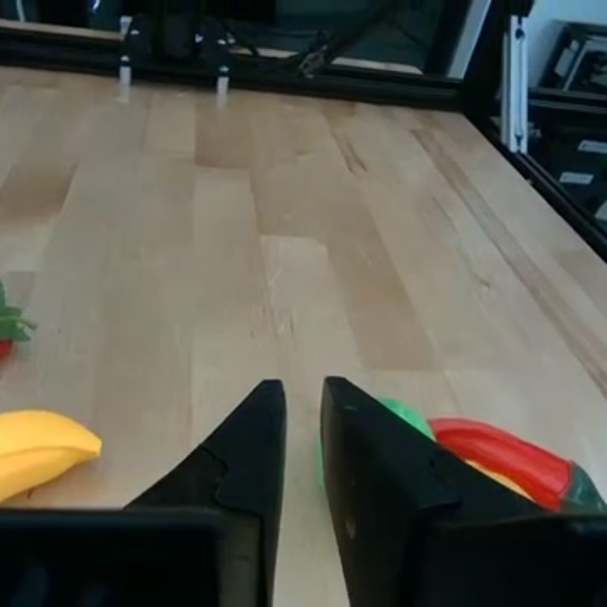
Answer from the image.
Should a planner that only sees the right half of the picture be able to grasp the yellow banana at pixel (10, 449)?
no
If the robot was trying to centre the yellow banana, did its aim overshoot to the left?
no
